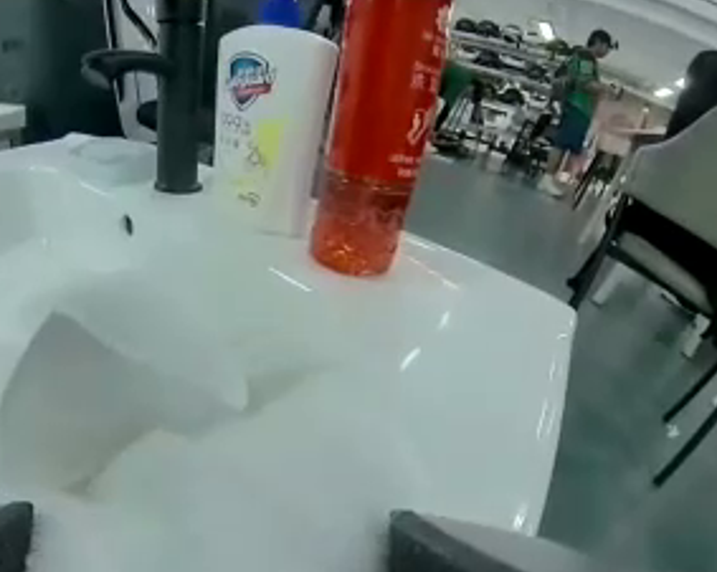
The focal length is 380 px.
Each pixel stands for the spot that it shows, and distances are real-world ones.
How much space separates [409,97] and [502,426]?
169 millimetres

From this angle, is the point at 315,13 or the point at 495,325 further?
the point at 315,13

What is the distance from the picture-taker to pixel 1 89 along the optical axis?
0.954m

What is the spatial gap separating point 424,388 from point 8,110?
1.177m

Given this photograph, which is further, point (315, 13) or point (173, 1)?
point (315, 13)

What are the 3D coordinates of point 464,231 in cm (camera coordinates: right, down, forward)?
(57.8, -29.3, 219.1)

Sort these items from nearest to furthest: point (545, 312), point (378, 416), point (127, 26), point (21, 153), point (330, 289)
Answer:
point (378, 416) → point (330, 289) → point (545, 312) → point (21, 153) → point (127, 26)

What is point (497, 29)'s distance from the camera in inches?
198.81

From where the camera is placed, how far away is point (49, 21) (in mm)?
910

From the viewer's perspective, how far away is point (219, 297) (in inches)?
8.29

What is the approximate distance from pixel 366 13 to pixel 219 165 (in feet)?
0.500

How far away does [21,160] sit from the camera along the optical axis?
36.8cm

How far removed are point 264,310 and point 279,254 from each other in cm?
7.0

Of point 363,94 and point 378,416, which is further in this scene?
point 363,94

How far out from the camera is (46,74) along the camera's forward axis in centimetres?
97.3

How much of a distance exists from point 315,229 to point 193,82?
0.185 meters

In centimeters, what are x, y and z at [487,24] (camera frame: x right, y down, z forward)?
(198.2, -352.5, 506.0)

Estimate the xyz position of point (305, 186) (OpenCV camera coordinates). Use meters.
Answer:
(-0.036, -0.073, 0.277)

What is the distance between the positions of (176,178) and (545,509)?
14.20 inches

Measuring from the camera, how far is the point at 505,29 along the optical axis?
5022 millimetres

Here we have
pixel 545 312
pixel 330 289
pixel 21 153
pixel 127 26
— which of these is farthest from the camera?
pixel 127 26

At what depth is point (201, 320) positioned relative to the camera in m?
0.188

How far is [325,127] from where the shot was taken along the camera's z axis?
27.0cm
